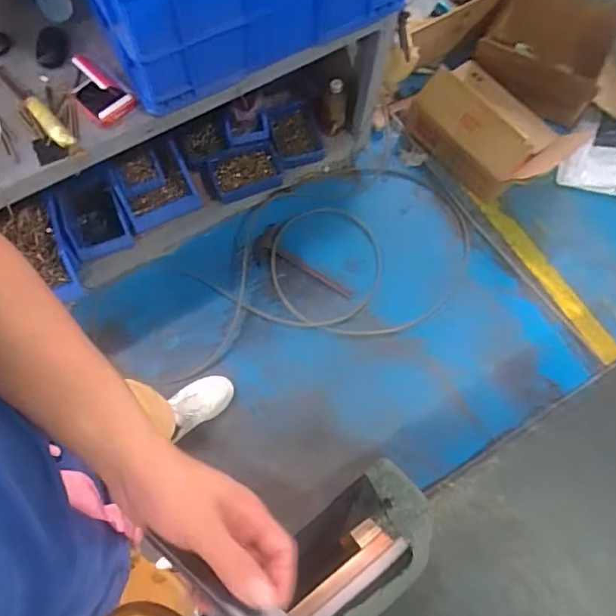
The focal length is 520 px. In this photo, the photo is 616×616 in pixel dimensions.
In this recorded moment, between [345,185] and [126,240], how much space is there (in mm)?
662

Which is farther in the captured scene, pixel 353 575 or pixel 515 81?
pixel 515 81

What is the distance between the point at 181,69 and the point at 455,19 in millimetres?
1065

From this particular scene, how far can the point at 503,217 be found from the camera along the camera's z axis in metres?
1.61

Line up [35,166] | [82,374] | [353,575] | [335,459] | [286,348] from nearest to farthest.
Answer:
[82,374] → [353,575] → [35,166] → [335,459] → [286,348]

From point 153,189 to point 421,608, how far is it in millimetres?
1203

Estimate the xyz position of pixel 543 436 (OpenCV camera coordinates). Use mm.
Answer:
(475, 261, 1080)

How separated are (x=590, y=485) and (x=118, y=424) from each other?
3.446 feet

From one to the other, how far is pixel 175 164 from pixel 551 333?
1138 millimetres

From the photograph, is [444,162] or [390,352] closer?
[390,352]

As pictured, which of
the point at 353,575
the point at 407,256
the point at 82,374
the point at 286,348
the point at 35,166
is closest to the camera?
the point at 82,374

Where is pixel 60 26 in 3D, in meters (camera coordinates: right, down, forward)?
(-0.535, -0.605, 1.106)

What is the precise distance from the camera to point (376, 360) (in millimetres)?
1381

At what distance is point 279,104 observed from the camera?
1.55m

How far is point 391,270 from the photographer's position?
1529 millimetres

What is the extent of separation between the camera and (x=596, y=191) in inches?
63.74

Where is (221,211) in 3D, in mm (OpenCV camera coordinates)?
(-257, -282, 1520)

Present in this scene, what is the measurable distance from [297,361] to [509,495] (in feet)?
1.96

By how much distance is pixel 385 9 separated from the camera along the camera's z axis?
3.763 feet

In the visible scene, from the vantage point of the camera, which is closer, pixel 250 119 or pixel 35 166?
pixel 35 166

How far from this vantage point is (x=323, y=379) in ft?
4.50

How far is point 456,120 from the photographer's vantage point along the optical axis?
1.58m

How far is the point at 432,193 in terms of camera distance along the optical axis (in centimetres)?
158.8
